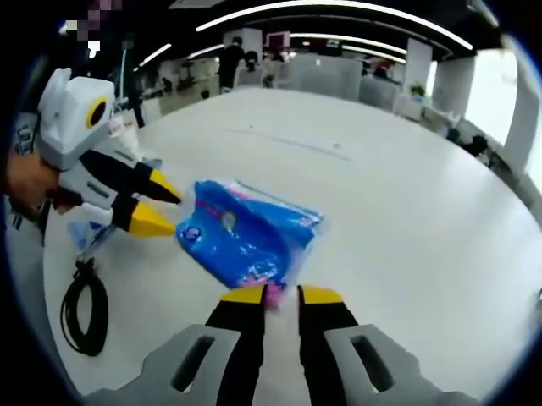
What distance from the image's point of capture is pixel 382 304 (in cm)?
12.0

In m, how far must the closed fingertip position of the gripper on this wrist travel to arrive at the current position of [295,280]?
0.02

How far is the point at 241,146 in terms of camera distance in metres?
0.31

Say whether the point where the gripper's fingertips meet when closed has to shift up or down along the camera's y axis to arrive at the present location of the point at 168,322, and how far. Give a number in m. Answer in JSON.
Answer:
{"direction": "down", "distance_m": 0.044}

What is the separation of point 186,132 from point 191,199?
284 millimetres

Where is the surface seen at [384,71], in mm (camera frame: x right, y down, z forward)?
(2875, -3688, 3225)

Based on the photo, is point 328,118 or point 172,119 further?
point 172,119

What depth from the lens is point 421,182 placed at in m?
0.25

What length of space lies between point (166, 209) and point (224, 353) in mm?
200

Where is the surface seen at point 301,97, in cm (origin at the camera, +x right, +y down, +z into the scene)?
(9.2, -45.2, 64.7)

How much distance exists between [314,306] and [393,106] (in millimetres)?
1850

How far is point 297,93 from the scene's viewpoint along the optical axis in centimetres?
73.7

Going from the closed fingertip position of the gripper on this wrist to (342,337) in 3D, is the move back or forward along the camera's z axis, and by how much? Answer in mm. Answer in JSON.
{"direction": "back", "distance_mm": 76}

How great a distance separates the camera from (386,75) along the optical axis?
10.675ft

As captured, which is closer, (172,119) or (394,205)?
(394,205)

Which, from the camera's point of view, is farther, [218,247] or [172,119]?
[172,119]

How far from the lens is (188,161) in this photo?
28.3 cm

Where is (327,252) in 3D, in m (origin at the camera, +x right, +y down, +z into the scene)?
(0.046, 0.044, 0.162)

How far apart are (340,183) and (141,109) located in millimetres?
883

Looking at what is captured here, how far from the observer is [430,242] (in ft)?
0.53

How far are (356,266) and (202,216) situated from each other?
0.523ft

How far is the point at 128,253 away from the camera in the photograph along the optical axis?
15.0cm

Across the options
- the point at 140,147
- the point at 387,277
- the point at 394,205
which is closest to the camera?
the point at 387,277

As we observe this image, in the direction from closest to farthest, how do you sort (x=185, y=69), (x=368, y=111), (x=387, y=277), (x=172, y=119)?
(x=387, y=277), (x=172, y=119), (x=368, y=111), (x=185, y=69)

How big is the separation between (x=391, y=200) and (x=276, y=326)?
0.694 ft

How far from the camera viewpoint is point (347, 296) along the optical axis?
13.0 centimetres

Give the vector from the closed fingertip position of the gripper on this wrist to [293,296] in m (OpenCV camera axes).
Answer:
(0.000, 0.018, 0.005)
